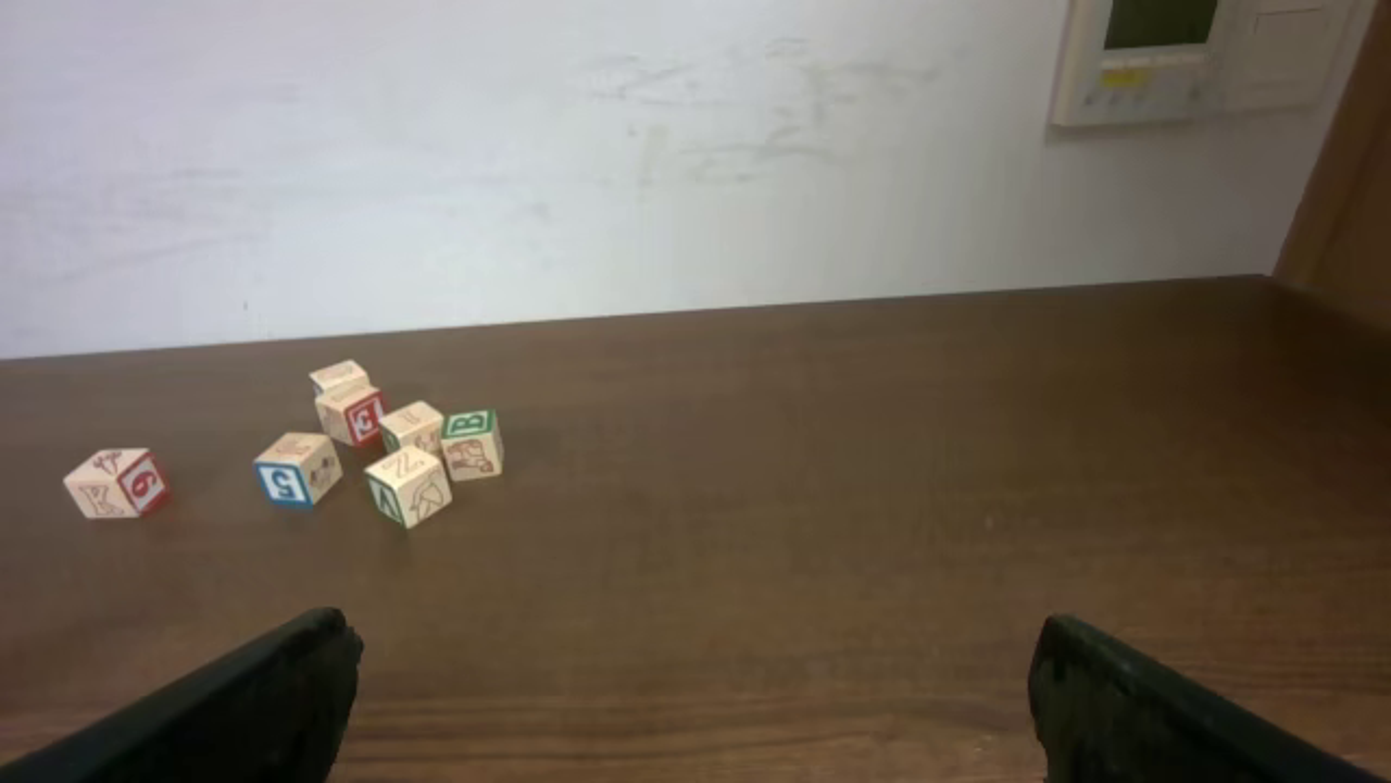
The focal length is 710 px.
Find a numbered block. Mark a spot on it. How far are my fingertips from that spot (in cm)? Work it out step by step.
Where the fingertips would meet: at (687, 648), depth ≈ 9.5 cm
Numbered block: at (118, 488), depth ≈ 39.7 cm
Ahead = object depth − fingertip depth = 39.7 − 9.5 = 30.2 cm
Right of the fingertips ≈ -32.5 cm
Down from the fingertips ≈ 2.2 cm
Total distance = √(ahead² + right² + down²) = √(30.2² + (-32.5)² + 2.2²) = 44.4 cm
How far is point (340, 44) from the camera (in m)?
0.517
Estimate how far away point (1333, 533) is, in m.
0.351
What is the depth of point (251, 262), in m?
0.589
